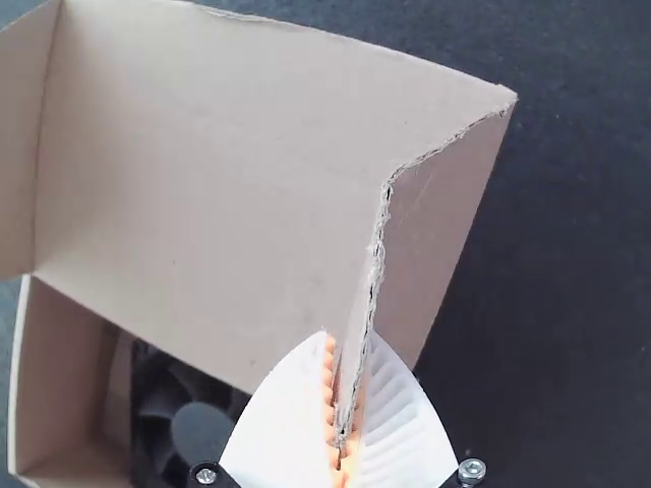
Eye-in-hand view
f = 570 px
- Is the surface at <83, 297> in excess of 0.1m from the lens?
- yep
